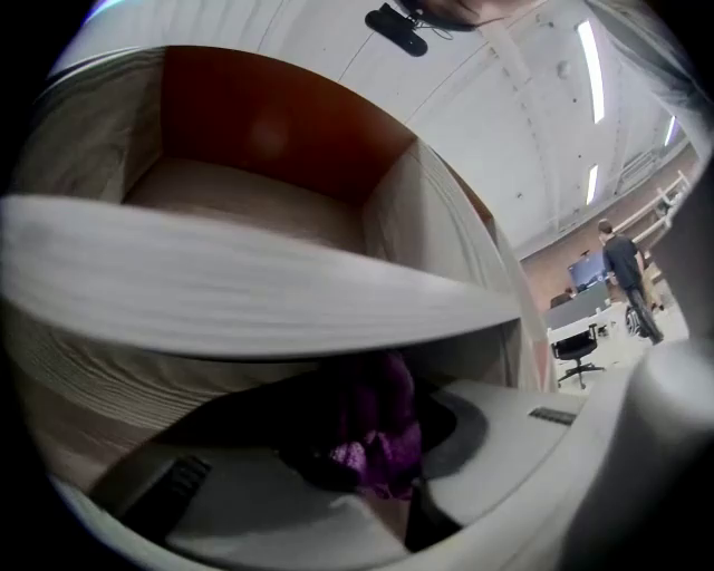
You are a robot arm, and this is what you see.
Q1. Estimate the camera's range to pixel <219, 213>.
A1. Estimated at 13.1 centimetres.

Q2. does pixel <462, 205> sit further than 25 centimetres away from the lens
A2. No

Q3. how far pixel <385, 163> from pixel <253, 190>
A3. Around 16.4 centimetres, point to point.

Q4. For pixel <420, 158> and pixel <501, 240>, which is farther from the camera?
A4. Pixel <501, 240> is deeper.

